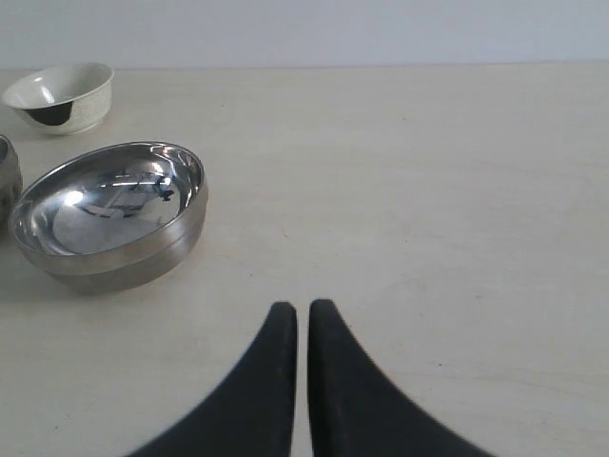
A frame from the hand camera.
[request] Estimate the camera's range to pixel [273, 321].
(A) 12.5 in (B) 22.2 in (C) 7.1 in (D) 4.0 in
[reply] D
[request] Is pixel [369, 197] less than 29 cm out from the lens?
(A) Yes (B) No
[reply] B
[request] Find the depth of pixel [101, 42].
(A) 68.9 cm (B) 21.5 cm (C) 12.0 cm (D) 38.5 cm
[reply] A
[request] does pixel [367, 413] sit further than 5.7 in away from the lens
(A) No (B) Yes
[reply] A
